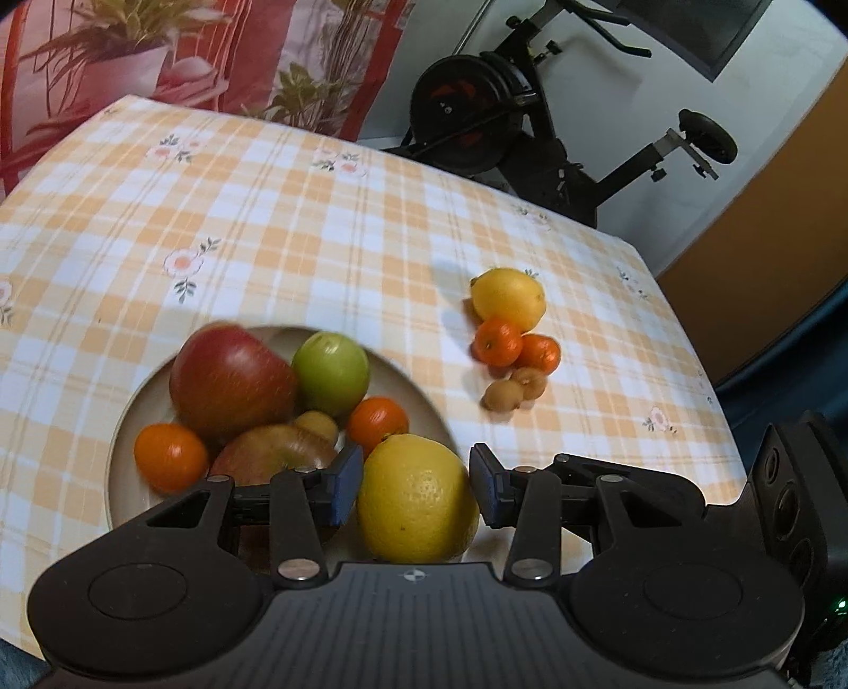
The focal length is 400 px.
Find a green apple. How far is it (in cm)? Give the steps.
Position in the image: (331, 371)
Edges: (291, 360), (367, 389)
Span in pixels = √((367 − 291)² + (389 − 360)²) = 81 px
True span ≈ 4.5 cm
Depth = focal length × true span / span in pixels = 400 × 4.5 / 81 = 22.2 cm
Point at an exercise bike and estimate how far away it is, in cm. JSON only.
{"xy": [476, 121], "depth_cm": 118.7}
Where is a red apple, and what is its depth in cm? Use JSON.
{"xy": [231, 381], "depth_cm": 16.5}
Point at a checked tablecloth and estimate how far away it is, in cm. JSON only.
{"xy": [264, 212], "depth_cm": 31.6}
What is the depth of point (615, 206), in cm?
127.9
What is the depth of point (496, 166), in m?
1.307
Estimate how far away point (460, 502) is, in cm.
14.5
